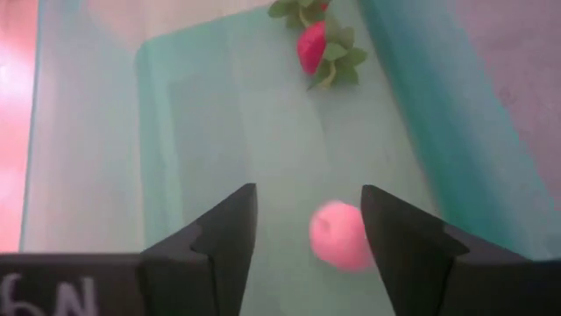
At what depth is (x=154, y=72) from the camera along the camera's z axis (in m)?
0.207

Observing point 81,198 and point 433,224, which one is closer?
point 433,224

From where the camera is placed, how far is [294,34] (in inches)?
7.76

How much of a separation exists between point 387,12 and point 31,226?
272mm

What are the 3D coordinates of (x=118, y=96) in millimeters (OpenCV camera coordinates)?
(-117, -45, 205)

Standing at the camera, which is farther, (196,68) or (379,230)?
(196,68)

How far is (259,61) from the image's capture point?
0.641ft

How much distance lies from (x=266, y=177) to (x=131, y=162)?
0.092 m

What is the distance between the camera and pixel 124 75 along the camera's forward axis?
0.689 ft

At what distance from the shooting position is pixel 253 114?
0.184 meters

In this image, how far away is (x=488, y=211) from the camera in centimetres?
13.1

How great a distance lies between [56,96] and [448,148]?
0.270 m

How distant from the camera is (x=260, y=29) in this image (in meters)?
0.203

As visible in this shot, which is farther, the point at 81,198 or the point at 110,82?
the point at 110,82

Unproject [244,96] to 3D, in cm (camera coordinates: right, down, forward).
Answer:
(-2.3, -4.1, 18.9)

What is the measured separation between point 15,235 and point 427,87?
27.4cm

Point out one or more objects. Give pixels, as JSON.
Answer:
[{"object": "pink fruit", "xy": [341, 236]}]

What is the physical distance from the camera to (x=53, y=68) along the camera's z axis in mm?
223
